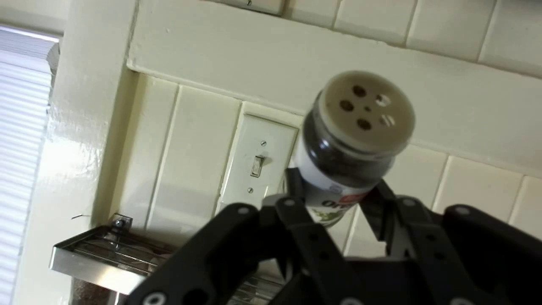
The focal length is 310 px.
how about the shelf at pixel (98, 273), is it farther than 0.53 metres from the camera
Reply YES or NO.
NO

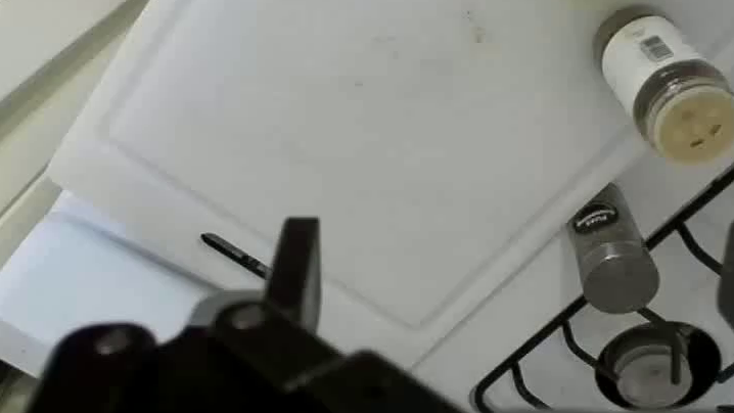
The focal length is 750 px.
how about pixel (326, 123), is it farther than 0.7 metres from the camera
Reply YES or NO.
NO

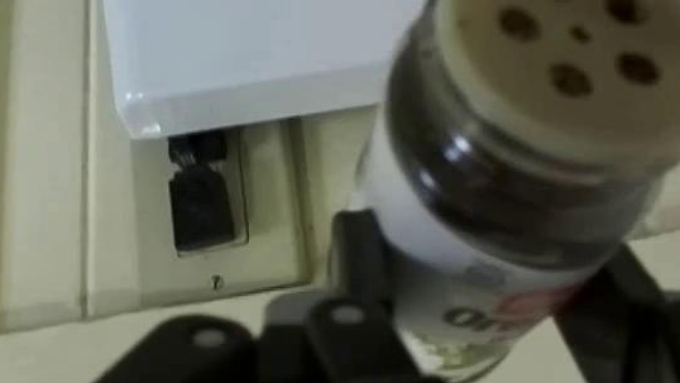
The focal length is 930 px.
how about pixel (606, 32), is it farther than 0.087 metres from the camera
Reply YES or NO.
YES

